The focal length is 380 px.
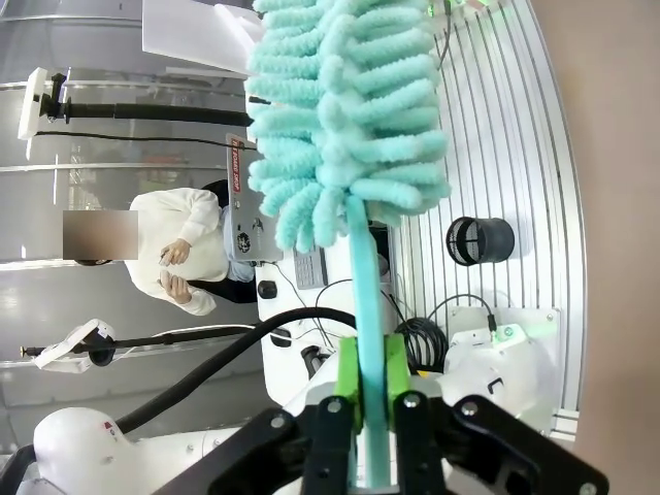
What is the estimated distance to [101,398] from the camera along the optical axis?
5.489ft

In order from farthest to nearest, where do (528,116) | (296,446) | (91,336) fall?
(91,336) > (528,116) > (296,446)

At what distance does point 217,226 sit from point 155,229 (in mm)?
254

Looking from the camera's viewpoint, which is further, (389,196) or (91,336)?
(91,336)

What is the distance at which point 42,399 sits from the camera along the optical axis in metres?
1.527

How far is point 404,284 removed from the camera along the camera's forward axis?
810 millimetres

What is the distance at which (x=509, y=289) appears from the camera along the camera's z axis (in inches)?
23.10

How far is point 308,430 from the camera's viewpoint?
11.0 cm

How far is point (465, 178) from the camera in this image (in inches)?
26.39

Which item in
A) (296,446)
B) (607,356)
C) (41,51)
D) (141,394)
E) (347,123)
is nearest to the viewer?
(296,446)

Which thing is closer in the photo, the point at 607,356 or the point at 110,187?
the point at 607,356

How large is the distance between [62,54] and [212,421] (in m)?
2.833

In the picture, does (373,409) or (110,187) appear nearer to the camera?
(373,409)

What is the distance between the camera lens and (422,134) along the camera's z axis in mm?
132

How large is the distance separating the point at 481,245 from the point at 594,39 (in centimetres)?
35.9

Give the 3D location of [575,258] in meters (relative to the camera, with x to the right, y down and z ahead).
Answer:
(0.381, 0.001, 0.476)

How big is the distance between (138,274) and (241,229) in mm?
686

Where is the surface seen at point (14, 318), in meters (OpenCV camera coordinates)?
(-1.747, 0.345, 1.601)

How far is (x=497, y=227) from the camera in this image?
556 millimetres

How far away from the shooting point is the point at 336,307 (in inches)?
35.76

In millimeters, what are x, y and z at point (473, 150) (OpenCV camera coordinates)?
(283, -201, 644)

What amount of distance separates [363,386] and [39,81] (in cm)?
38.8

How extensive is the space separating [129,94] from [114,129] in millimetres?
386
